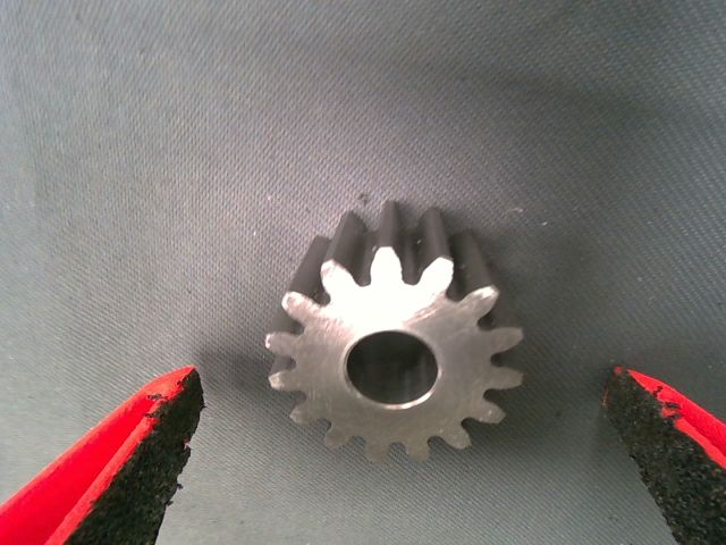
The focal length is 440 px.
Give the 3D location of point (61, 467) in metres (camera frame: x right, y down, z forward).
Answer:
(-0.045, 0.027, 0.063)

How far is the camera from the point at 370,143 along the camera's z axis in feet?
0.269

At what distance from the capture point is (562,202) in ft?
0.274

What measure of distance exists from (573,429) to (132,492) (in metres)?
0.095

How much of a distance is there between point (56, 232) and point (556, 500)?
137 mm

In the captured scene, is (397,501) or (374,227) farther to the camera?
(397,501)

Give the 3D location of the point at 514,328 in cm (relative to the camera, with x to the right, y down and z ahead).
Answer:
(2.4, 0.8, 7.1)

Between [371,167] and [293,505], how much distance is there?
0.312ft

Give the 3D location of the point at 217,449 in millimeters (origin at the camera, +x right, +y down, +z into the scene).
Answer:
(-39, 44, 115)

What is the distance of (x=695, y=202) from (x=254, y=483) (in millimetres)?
122

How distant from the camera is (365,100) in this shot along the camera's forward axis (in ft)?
0.259

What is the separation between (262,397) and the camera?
10.8 cm

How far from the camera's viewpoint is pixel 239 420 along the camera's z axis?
0.111 meters

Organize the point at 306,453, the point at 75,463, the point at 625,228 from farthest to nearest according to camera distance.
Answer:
the point at 306,453 → the point at 625,228 → the point at 75,463

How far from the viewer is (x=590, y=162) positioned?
0.263 ft

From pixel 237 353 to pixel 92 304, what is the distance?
0.115 ft

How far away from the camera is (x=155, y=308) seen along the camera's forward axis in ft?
0.327

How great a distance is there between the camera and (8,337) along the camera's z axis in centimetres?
10.5

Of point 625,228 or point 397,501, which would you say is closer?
point 625,228

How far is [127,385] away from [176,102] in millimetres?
70

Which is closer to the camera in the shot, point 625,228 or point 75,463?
point 75,463

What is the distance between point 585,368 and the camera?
0.322ft

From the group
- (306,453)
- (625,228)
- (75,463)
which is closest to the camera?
(75,463)
